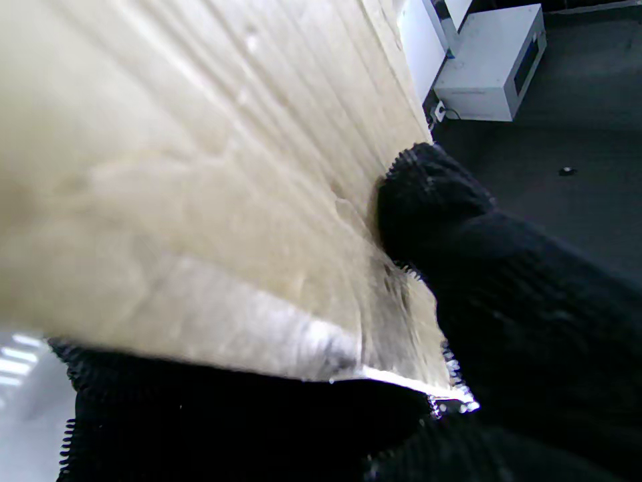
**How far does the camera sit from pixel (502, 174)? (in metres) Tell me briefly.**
Around 2.05 metres.

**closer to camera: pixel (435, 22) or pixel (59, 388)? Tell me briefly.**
It looks like pixel (59, 388) is nearer.

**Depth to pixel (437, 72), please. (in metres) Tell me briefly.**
The depth is 1.98 metres.

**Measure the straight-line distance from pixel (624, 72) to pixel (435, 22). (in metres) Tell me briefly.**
Around 0.98 metres, point to point.

